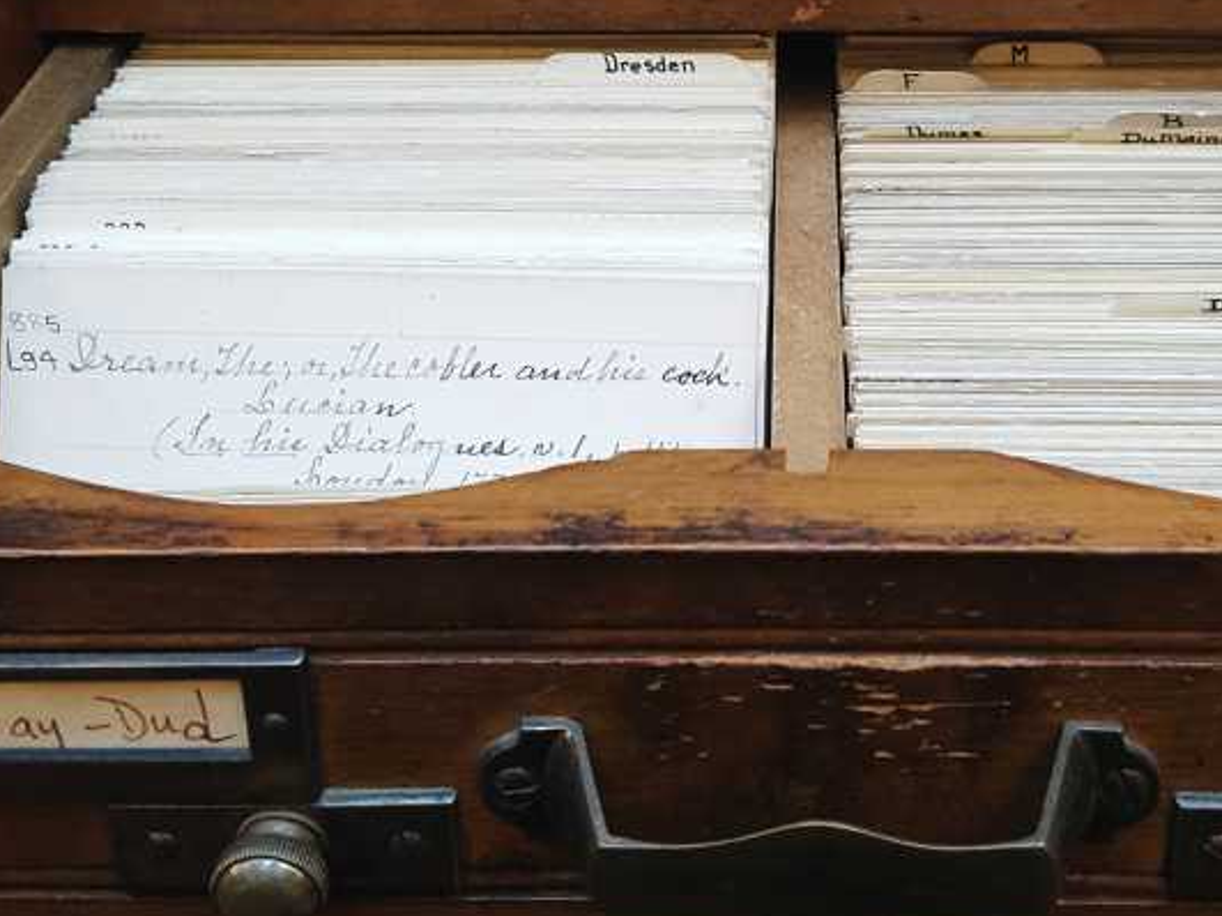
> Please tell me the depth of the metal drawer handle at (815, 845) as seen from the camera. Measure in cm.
48.0 cm or so.
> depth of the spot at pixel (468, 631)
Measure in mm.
It's about 502 mm away.
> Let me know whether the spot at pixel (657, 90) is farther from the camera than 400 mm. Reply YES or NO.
YES.
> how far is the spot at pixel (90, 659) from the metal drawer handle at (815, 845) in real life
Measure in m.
Best guess: 0.134 m.
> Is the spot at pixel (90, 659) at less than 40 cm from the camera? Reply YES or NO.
NO.
